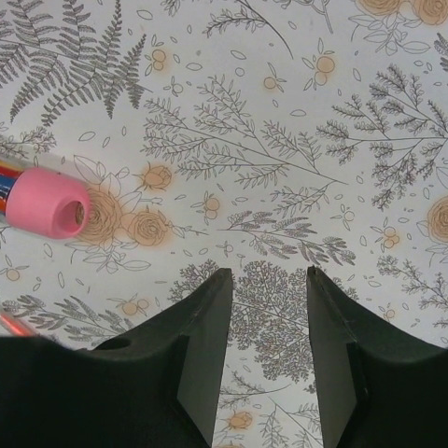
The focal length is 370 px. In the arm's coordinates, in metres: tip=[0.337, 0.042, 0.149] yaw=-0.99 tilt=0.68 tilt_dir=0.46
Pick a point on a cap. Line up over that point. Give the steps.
Cap: pixel (49, 205)
Going straight down, the gripper lands at: (254, 218)
Offset right in the image ≈ -0.130 m
Offset up in the image ≈ 0.017 m
Image right, in the arm's axes = (cos(yaw), sin(yaw)) = (cos(-0.99), sin(-0.99)) = (0.549, -0.836)
Image up, in the arm's axes = (-sin(yaw), cos(yaw)) = (0.836, 0.549)
Move = offset right · image right + offset up · image up = -0.130 · (0.549, -0.836) + 0.017 · (0.836, 0.549) = (-0.057, 0.118) m
Target = tip + move = (0.337, 0.042) + (-0.057, 0.118) = (0.280, 0.160) m
Length of the move = √((-0.057)² + 0.118²) = 0.131 m
Lined up before the move (within 0.02 m)? 0.131 ≥ 0.02, so no
